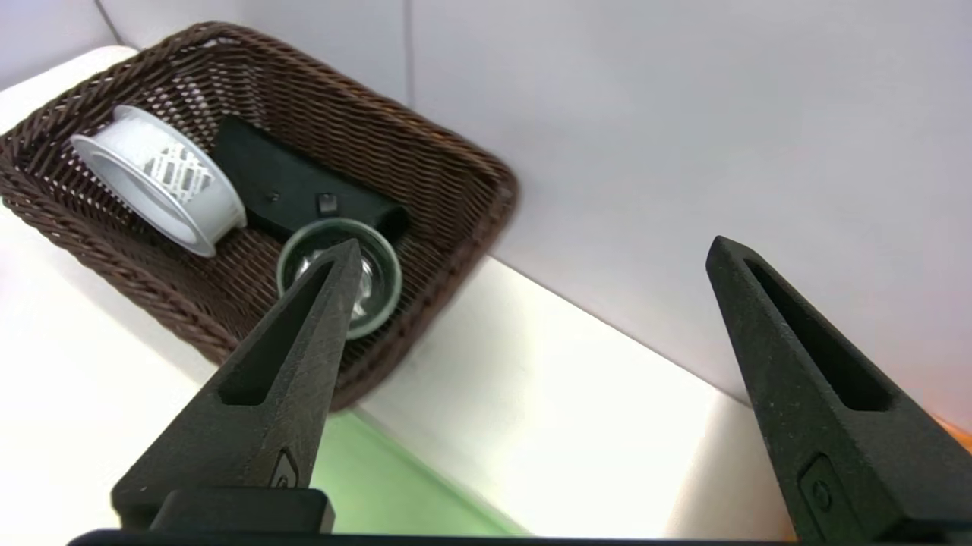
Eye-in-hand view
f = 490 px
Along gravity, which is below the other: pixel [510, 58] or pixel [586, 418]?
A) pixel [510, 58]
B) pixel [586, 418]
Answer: B
